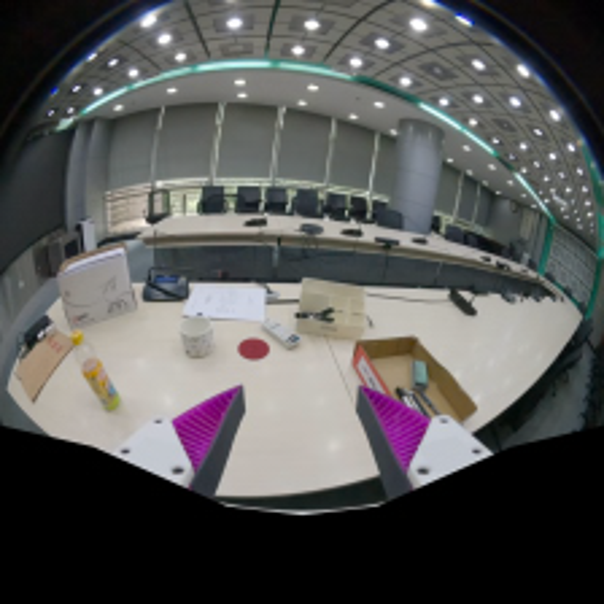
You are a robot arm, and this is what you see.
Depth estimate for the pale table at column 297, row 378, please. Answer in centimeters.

Approx. 58.0 cm

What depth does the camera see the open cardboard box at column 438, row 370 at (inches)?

Approx. 22.9 in

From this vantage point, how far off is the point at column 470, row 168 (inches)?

Approx. 199.2 in

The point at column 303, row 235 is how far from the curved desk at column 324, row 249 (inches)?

Approx. 11.9 in

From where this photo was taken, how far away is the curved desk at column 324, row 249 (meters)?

Approx. 2.164 m

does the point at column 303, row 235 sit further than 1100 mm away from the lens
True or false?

True

